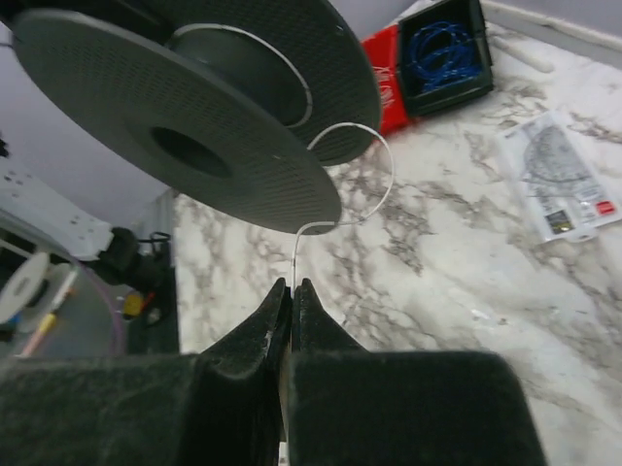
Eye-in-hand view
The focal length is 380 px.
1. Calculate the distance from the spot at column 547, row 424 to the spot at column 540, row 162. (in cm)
Roughly 27.6cm.
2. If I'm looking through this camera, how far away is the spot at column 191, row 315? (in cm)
Roughly 63.9cm.
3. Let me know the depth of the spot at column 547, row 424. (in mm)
Roughly 308mm.
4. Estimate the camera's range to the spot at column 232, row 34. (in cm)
Roughly 21.0cm.
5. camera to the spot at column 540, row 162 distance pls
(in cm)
Roughly 43.0cm.
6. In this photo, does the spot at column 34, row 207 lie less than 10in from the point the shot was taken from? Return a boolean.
False
